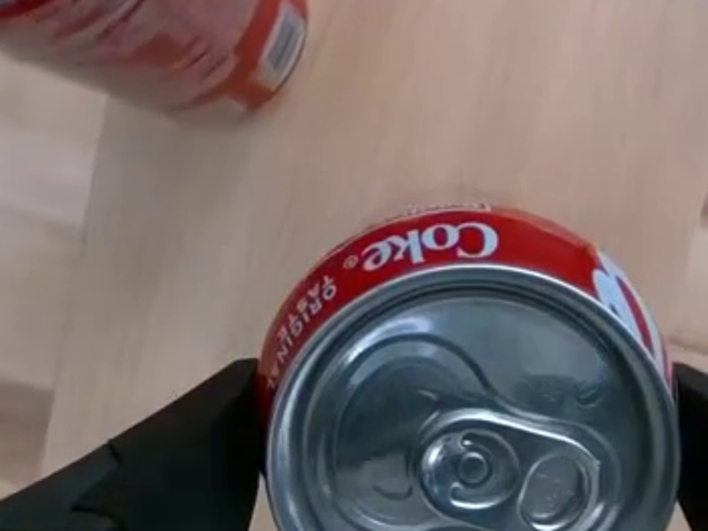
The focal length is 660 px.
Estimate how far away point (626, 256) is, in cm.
20.7
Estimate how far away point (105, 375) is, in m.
0.22
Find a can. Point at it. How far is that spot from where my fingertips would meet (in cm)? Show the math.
Where the fingertips would meet: at (476, 389), depth ≈ 10.9 cm
Can: at (471, 463), depth ≈ 8.8 cm
Forward = object depth − fingertip depth = 8.8 − 10.9 = -2.1 cm
Right of the fingertips ≈ -0.3 cm
Down from the fingertips ≈ 0.6 cm
Straight-line distance = √(forward² + right² + down²) = √((-2.1)² + (-0.3)² + 0.6²) = 2.2 cm
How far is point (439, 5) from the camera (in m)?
0.21
